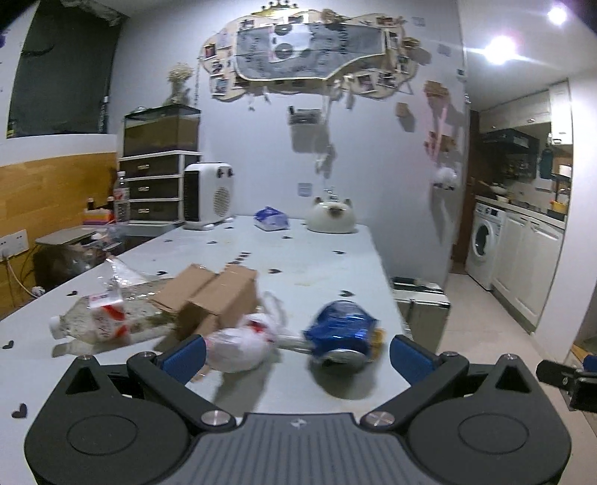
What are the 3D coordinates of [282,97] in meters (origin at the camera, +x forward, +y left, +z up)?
(0.986, 0.063, 0.724)

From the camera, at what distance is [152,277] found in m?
0.537

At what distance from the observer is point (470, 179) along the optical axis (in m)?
2.714

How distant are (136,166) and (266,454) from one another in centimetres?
121.1

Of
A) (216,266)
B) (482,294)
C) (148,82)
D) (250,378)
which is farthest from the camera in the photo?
(482,294)

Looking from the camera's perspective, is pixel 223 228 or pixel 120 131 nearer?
pixel 223 228

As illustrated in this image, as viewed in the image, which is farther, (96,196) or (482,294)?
(482,294)

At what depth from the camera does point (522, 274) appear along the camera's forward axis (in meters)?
1.754

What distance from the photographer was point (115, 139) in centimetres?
113.8

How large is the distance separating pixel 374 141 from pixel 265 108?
47.1 centimetres

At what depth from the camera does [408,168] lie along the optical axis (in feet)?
3.307

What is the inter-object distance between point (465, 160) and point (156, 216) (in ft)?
4.306

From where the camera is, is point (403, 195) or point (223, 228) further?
point (403, 195)

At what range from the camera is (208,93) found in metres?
1.015

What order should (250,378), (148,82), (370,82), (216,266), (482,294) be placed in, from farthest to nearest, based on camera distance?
(482,294) > (148,82) > (370,82) > (216,266) > (250,378)

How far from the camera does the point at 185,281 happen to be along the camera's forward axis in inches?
14.86

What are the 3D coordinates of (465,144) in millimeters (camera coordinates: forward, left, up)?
(924, -703, 537)

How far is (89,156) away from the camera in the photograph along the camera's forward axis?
0.983 metres

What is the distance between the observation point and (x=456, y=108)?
0.870 m

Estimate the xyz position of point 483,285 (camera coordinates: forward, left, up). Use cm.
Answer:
(242.2, -192.5, -13.7)

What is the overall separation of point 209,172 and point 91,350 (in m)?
0.734

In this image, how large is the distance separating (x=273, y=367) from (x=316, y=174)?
3.064 ft

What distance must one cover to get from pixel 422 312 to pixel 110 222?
134.1 cm
